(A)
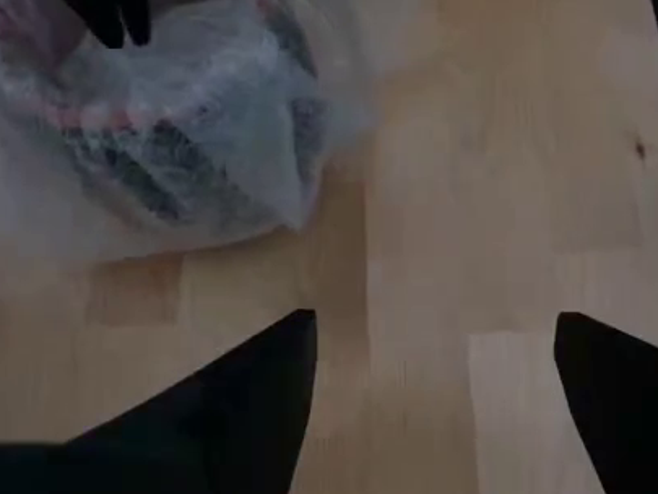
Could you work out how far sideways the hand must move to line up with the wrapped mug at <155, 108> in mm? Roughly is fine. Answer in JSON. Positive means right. {"right_mm": -77}
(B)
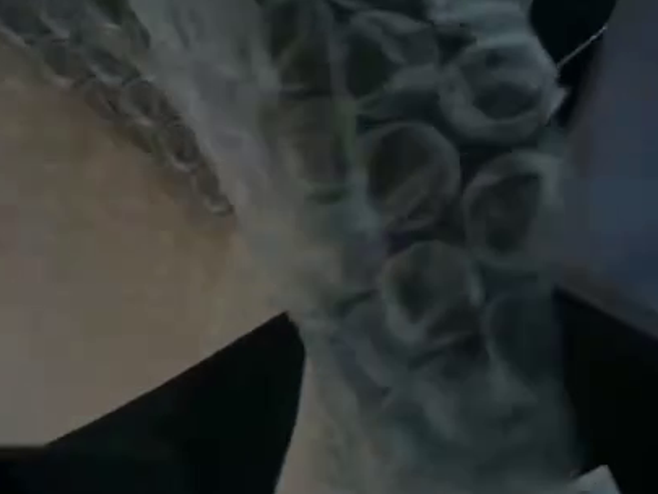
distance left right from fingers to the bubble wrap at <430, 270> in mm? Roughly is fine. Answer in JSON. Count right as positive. {"right_mm": -3}
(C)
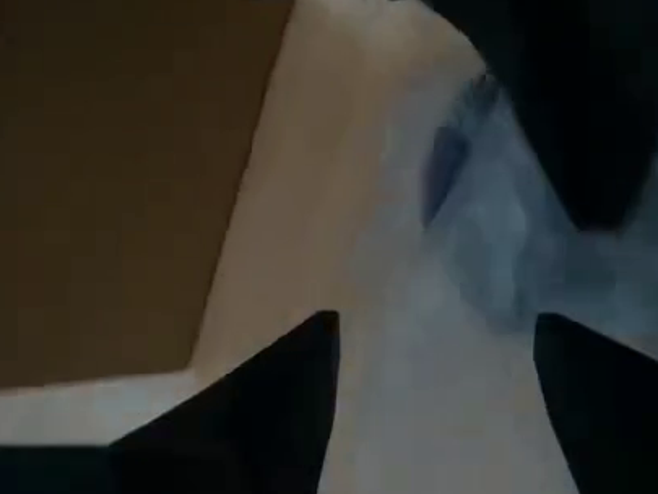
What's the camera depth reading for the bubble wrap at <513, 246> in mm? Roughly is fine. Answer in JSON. {"estimate_mm": 248}
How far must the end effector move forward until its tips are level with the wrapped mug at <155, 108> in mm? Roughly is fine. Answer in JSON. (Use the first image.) {"estimate_mm": 58}
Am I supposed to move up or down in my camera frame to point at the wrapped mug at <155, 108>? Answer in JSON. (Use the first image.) {"estimate": "up"}
